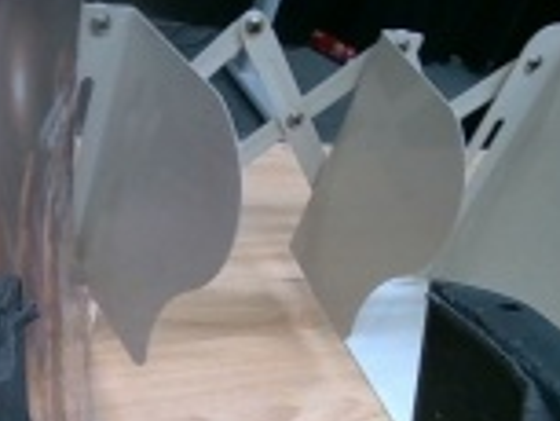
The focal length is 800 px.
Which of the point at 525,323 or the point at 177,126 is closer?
the point at 525,323

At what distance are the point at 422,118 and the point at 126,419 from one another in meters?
0.184

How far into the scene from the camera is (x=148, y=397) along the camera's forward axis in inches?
14.14

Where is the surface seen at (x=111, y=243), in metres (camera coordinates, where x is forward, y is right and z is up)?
(0.349, -0.075, -0.015)

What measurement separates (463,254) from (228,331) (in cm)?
15.5

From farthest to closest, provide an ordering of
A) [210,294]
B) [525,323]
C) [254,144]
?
[210,294], [254,144], [525,323]

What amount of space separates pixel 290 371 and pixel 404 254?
0.088m

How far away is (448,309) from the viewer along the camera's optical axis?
98mm

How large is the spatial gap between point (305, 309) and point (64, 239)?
0.575 ft

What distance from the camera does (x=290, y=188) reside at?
552 millimetres

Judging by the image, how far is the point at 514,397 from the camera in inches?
3.25

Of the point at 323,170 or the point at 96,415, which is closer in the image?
the point at 96,415

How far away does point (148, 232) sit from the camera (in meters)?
0.324

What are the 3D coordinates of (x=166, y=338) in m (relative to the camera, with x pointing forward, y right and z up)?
(0.395, -0.057, -0.065)

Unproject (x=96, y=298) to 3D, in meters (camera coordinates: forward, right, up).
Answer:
(0.365, -0.086, -0.041)

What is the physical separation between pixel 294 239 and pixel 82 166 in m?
0.149

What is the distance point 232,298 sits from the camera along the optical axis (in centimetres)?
43.7

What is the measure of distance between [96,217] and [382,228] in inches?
5.22

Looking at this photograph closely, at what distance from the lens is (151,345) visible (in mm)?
386

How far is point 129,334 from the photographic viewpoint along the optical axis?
13.53 inches

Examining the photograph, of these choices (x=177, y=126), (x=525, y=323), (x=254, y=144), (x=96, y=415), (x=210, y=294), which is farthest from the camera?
(x=210, y=294)

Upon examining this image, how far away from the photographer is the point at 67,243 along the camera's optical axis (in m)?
0.336
